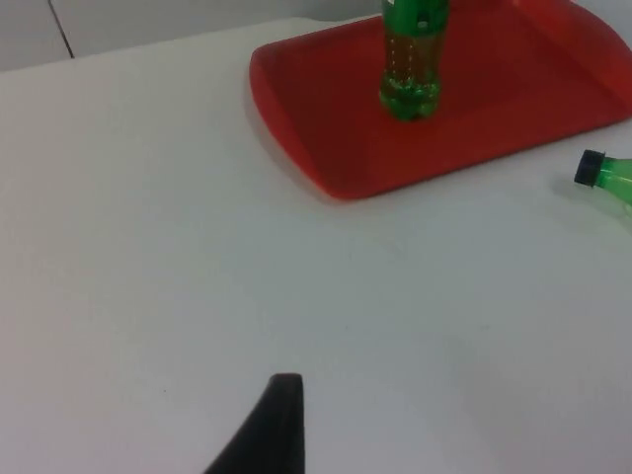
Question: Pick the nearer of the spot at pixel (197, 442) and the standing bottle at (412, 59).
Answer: the spot at pixel (197, 442)

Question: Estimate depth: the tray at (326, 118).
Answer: 24 inches

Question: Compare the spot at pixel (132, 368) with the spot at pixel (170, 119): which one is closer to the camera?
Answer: the spot at pixel (132, 368)

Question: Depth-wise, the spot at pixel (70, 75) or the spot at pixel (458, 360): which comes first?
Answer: the spot at pixel (458, 360)

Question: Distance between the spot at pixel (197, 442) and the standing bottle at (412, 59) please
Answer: 15 inches

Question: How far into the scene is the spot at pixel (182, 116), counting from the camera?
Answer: 25 inches

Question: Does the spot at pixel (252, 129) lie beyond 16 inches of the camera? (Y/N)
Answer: Y

